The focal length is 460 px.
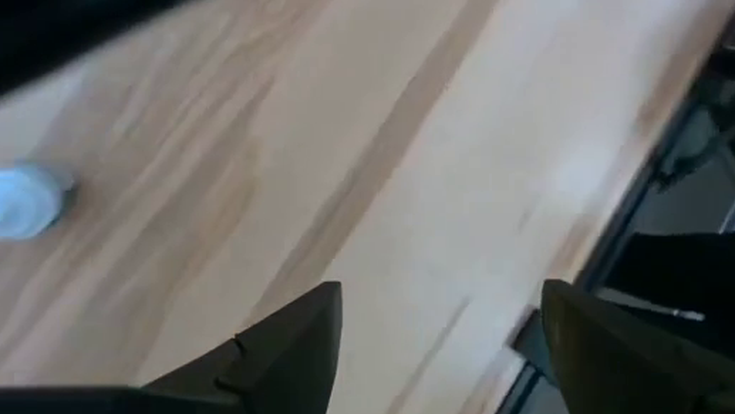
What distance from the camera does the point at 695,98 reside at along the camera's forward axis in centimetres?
25.7

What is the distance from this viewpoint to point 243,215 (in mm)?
177

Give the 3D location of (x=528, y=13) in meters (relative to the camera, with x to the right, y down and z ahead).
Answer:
(0.075, -0.089, 0.210)

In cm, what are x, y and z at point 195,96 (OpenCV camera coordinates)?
(-5.9, -3.8, 16.5)

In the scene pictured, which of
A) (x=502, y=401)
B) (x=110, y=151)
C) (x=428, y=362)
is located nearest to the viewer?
(x=110, y=151)

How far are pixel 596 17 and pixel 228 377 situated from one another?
242 mm

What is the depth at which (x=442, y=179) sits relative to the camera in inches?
8.13

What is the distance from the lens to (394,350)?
0.691ft

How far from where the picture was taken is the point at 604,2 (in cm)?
22.6

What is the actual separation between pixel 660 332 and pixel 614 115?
202 millimetres

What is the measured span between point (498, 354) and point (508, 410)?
33mm

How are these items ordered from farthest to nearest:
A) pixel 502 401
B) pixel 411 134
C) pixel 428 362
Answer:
1. pixel 502 401
2. pixel 428 362
3. pixel 411 134

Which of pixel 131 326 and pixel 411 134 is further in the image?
pixel 411 134

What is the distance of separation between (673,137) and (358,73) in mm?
198

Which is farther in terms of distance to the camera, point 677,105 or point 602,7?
point 677,105

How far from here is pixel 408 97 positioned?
7.65 inches

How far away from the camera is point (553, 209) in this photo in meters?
0.234

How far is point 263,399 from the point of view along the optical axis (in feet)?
0.208

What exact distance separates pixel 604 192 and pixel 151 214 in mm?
222

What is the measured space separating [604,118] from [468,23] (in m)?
0.097

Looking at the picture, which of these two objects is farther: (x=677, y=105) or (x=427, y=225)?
(x=677, y=105)

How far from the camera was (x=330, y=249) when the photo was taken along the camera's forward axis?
19.1cm

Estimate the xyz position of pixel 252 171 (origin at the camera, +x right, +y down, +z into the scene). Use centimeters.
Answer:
(-4.2, -1.3, 17.5)
